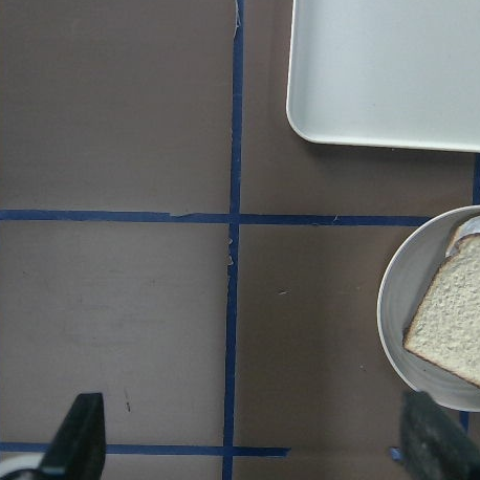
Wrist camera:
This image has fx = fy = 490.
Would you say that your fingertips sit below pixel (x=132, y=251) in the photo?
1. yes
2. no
1

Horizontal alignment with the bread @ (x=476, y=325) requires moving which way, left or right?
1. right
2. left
1

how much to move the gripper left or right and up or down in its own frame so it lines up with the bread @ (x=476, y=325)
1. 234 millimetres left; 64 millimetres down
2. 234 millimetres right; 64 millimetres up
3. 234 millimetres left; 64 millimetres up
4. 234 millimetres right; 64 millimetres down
4

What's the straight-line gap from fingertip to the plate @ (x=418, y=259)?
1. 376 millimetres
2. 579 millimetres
1

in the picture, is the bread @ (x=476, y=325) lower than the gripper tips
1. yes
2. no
2

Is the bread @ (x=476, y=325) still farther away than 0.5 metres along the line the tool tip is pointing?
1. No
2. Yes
1

